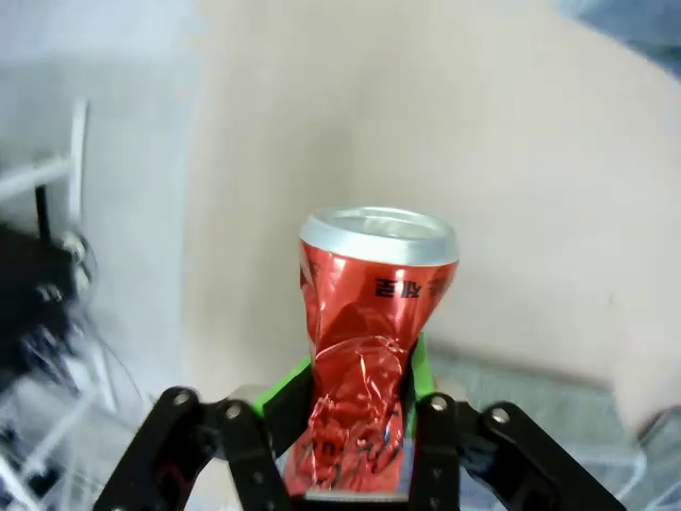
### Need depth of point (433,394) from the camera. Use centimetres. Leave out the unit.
10.9

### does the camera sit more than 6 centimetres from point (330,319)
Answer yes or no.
Yes

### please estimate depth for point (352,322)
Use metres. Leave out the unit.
0.116

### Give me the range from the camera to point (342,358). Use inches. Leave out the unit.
4.7

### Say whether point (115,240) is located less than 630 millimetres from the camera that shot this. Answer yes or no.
No

